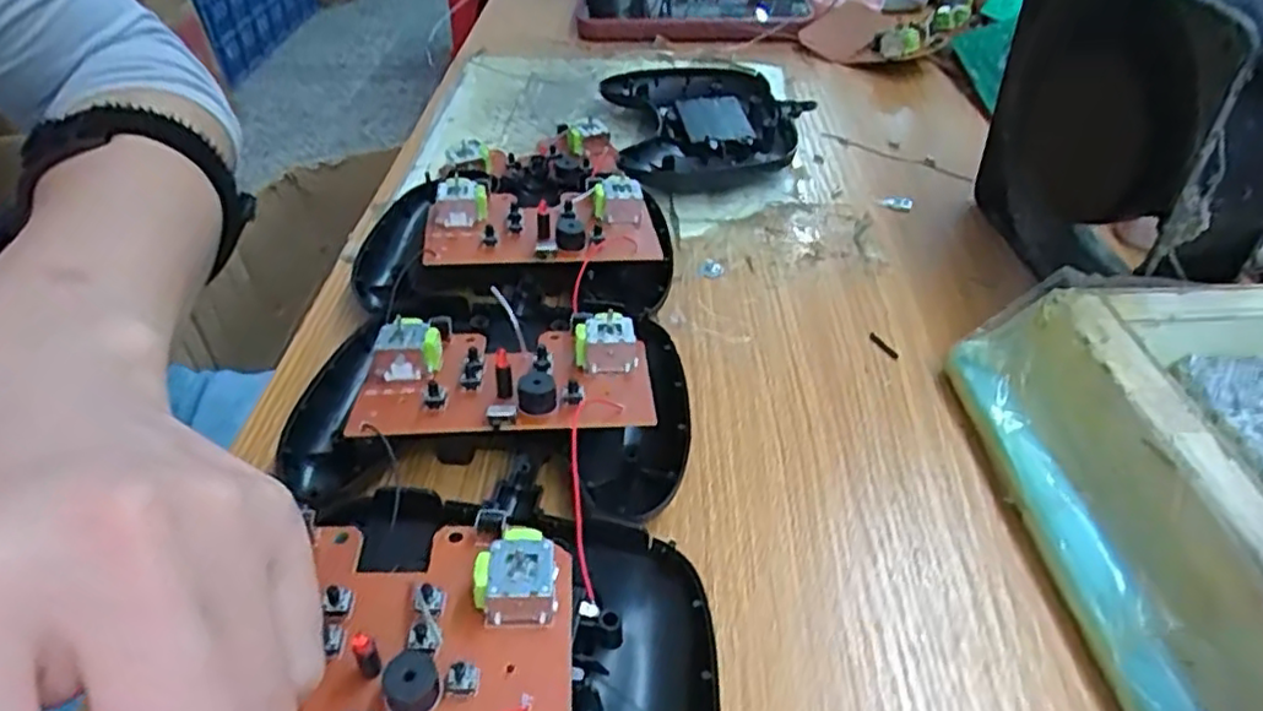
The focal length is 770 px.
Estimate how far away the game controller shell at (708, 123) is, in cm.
41.9
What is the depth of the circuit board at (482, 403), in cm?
24.8
